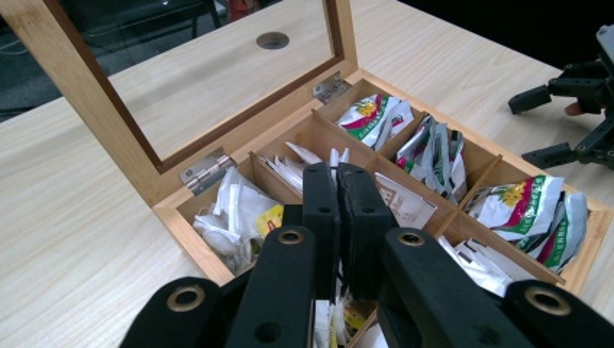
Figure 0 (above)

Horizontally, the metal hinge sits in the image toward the left.
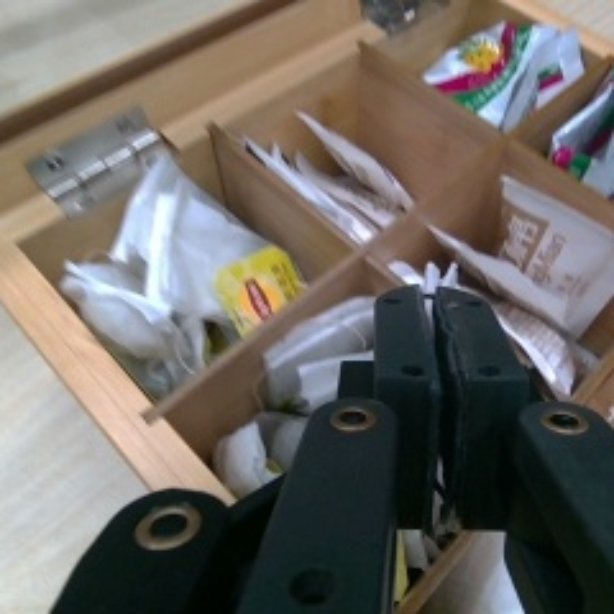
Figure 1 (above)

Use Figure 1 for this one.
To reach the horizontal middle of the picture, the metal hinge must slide right.
